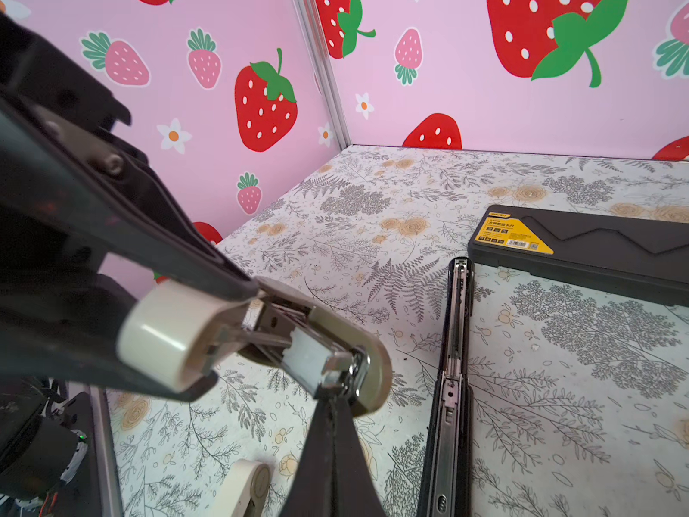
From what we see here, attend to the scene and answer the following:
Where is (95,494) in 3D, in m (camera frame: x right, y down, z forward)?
(-0.257, 0.227, 0.293)

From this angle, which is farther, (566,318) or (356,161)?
(356,161)

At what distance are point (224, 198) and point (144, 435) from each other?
1.562 feet

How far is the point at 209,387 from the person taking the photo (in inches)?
3.21

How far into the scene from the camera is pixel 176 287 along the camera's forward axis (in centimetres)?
7.1

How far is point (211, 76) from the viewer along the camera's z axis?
588mm

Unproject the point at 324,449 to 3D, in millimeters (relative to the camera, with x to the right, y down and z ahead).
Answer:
(-5, 44, 72)

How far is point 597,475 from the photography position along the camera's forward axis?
20.8 centimetres

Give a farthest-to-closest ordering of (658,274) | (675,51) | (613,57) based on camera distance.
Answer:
(613,57) > (675,51) > (658,274)

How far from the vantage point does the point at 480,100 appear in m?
0.552

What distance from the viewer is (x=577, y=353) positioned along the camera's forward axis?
0.874 feet

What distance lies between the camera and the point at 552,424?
0.236 meters

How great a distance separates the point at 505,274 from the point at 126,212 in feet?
1.216

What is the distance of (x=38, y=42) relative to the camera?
0.077m

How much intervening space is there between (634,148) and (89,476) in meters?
0.814

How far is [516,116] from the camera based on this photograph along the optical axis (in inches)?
20.73

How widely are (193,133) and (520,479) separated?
0.709 meters

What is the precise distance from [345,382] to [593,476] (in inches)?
8.86

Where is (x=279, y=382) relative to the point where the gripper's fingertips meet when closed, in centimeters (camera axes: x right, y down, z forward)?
(-7.0, 8.5, 23.8)

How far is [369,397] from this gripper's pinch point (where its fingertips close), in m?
0.014

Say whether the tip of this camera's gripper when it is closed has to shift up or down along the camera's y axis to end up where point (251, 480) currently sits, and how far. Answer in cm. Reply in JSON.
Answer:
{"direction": "down", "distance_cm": 12.5}

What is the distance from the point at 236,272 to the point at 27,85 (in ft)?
0.257

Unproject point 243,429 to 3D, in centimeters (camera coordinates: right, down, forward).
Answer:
(-10.7, 16.8, 30.5)

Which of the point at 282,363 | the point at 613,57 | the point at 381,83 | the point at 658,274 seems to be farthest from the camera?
the point at 381,83

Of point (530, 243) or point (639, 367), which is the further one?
point (530, 243)

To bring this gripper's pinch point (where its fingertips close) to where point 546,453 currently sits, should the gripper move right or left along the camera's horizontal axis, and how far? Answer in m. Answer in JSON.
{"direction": "right", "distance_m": 0.154}

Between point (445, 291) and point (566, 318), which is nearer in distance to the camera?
point (566, 318)
